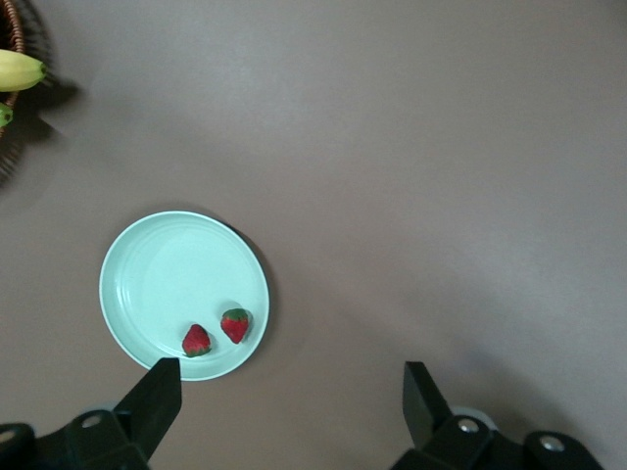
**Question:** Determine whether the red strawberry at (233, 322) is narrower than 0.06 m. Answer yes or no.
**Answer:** yes

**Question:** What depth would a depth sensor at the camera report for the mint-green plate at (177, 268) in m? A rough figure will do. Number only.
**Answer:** 0.44

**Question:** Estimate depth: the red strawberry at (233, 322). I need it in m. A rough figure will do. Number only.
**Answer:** 0.42

